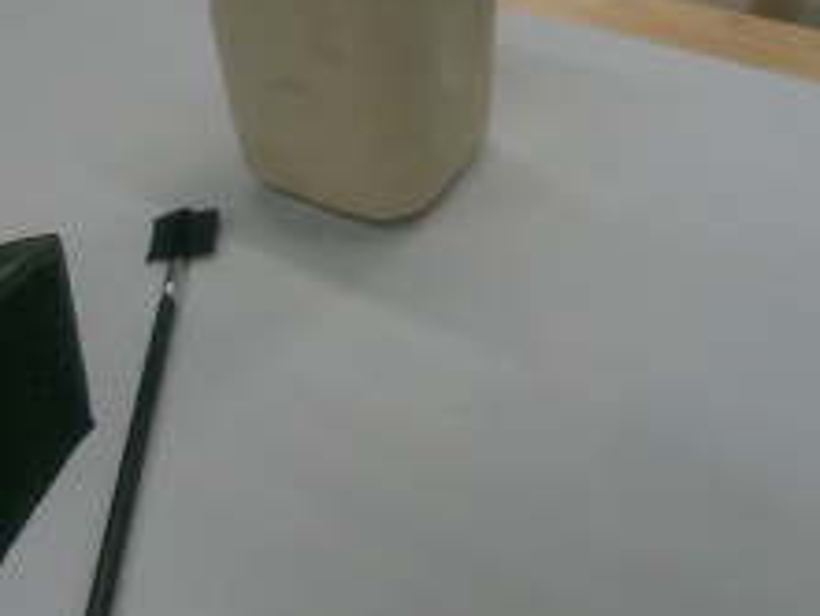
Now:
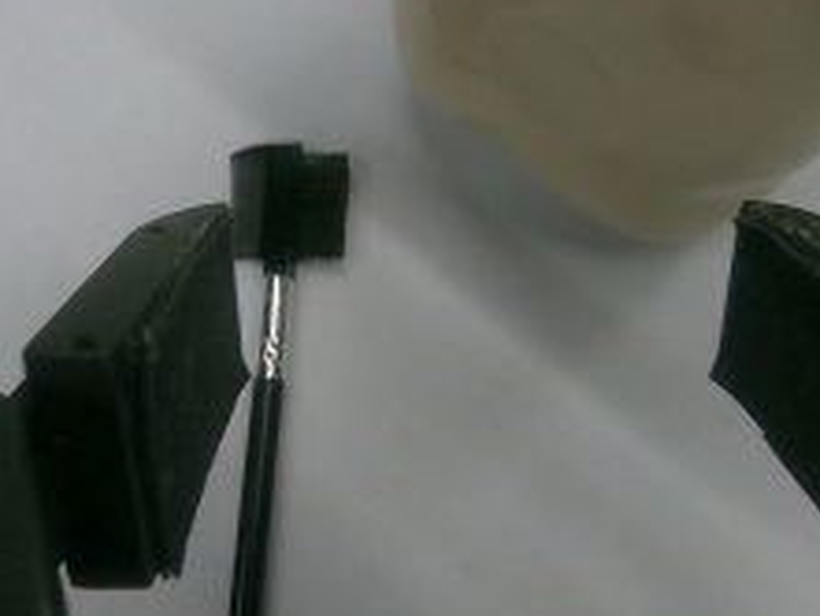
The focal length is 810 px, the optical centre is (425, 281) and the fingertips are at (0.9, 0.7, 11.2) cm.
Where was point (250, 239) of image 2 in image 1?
[156, 253]
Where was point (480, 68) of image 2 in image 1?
[275, 130]
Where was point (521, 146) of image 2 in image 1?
[312, 181]
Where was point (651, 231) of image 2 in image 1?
[395, 213]
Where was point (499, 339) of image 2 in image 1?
[311, 280]
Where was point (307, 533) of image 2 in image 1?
[187, 403]
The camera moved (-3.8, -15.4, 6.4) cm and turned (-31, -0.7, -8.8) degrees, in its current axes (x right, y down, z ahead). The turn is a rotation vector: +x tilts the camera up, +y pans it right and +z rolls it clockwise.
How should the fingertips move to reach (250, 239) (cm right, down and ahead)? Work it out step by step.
Match in image 1: (156, 253)
Lens distortion: small
With the camera's turn undone = (156, 253) rotated by (31, 0.7, 8.8) degrees = (160, -295)
Disparity in y = -295 - 239 = -534 px
Pixels from centre = -295 - 281 = -576 px
Depth = (focal length * move down - pixels from centre * move ahead) / disparity = (810 * (-15.4) - (-576) * 6.4) / (-534) = (-12474 - (-3686.4)) / (-534) = -8787.6 / (-534) = 16.5 cm
Right of the camera = (x - centre x) * depth / focal length = (250 - 425) * 16.5 / 810 = -3.6 cm
Down from the camera = (y - centre y) * depth / focal length = (239 - 281) * 16.5 / 810 = -0.9 cm
Offset = (right, down, depth) - fingertips = (-3.6, -0.9, 16.5) - (0.9, 0.7, 11.2) = (-4.5, -1.6, 5.3) cm
Between the fingers? no
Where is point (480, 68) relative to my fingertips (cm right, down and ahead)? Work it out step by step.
Match in image 1: (275, 130)
Lens distortion: small
With the camera's turn undone = (275, 130) rotated by (31, 0.7, 8.8) degrees = (313, -466)
Disparity in y = -466 - 68 = -534 px
Pixels from centre = -466 - 281 = -747 px
Depth = (focal length * move down - pixels from centre * move ahead) / disparity = (810 * (-15.4) - (-747) * 6.4) / (-534) = (-12474 - (-4780.8)) / (-534) = -7693.2 / (-534) = 14.4 cm
Right of the camera = (x - centre x) * depth / focal length = (480 - 425) * 14.4 / 810 = 1.0 cm
Down from the camera = (y - centre y) * depth / focal length = (68 - 281) * 14.4 / 810 = -3.8 cm
Offset = (right, down, depth) - fingertips = (1.0, -3.8, 14.4) - (0.9, 0.7, 11.2) = (0.1, -4.5, 3.2) cm
Between the fingers? no
